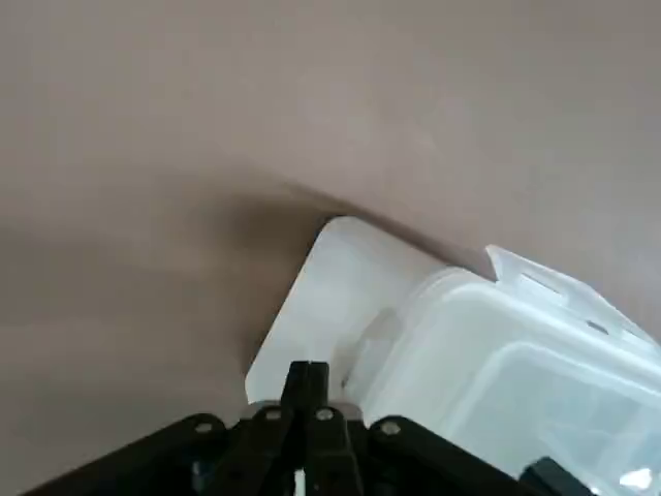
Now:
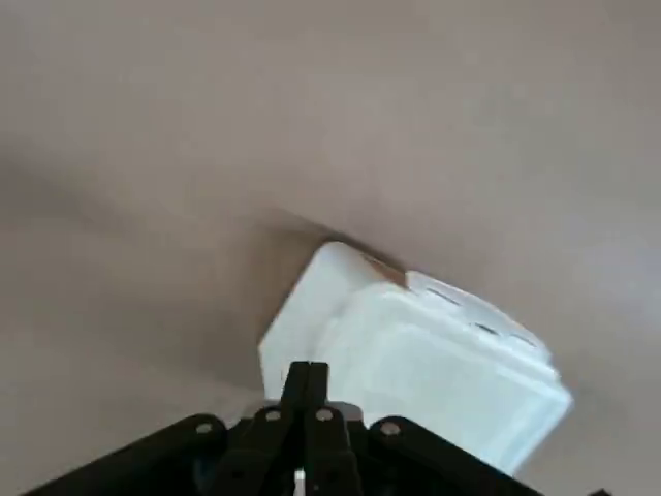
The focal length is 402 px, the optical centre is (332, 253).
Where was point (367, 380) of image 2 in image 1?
hidden
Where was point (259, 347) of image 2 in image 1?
[248, 380]
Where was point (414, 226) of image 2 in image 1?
[453, 188]
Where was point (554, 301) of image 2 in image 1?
[615, 276]
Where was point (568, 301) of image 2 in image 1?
[631, 274]
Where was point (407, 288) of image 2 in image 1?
[493, 277]
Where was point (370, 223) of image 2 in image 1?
[393, 187]
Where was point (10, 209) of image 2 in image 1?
out of view
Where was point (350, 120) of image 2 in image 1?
[359, 24]
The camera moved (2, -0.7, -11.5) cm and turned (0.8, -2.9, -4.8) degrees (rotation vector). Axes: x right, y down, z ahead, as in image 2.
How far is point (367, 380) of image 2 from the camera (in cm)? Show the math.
Same point in image 1: hidden, so can't triangulate
Estimated depth ≈ 25.3 cm
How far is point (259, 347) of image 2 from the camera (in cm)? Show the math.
Same point in image 1: (248, 380)
Lens distortion: small
With the camera's turn undone = (248, 380) rotated by (-0.8, 2.9, 4.8) degrees = (258, 378)
Parallax in y = 378 − 347 = 31 px
Pixels from centre = 378 − 253 = 125 px
Depth = (focal length × move down − pixels from centre × move ahead) / parallax = (402 × (-0.7) − 125 × (-11.5)) / 31 = (-281.4 − (-1437.5)) / 31 = 1156.1 / 31 = 37.3 cm
